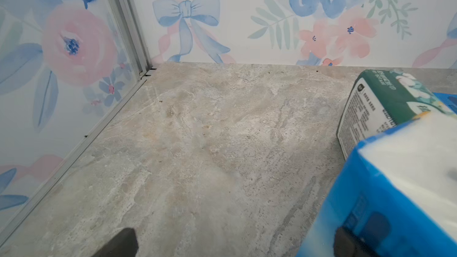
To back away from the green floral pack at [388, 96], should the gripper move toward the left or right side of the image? Left
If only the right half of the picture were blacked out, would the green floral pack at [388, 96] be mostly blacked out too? Yes
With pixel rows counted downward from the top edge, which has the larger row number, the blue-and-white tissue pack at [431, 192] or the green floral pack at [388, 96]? The blue-and-white tissue pack
